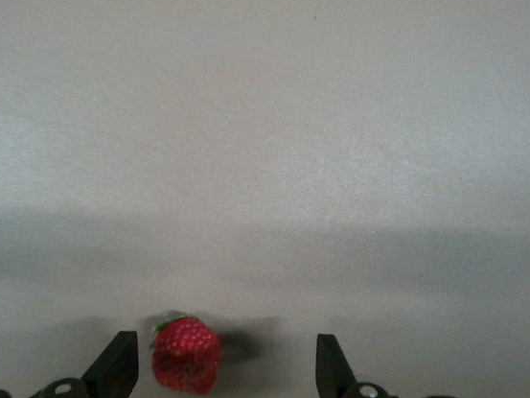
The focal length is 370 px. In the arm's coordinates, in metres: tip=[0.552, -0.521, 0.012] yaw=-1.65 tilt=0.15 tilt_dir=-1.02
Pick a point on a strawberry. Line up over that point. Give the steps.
Strawberry: at (186, 357)
Where the gripper would land: (225, 350)
Error right in the picture ≈ -0.017 m
Error up in the picture ≈ 0.003 m
Picture right, in the arm's axes = (cos(yaw), sin(yaw)) = (cos(-1.65), sin(-1.65)) = (-0.079, -0.997)
Picture up, in the arm's axes = (-sin(yaw), cos(yaw)) = (0.997, -0.079)
Move = error right × picture right + error up × picture up = -0.017 × (-0.079, -0.997) + 0.003 × (0.997, -0.079) = (0.004, 0.017) m
New position = tip + move = (0.552, -0.521) + (0.004, 0.017) = (0.556, -0.504) m
Distance to move = √(0.004² + 0.017²) = 0.017 m
Lined up already (within 0.02 m)? 0.017 < 0.02, so yes
